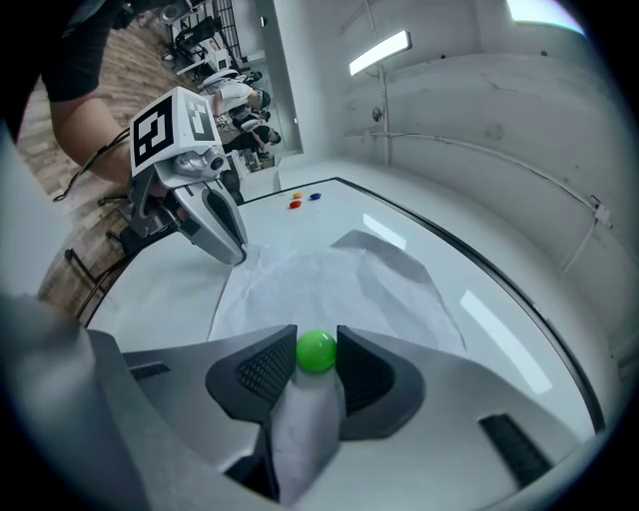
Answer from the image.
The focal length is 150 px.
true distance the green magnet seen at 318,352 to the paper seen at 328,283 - 0.066 meters.
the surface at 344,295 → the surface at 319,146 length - 3.743 meters.
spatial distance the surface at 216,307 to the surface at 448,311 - 0.238 meters.
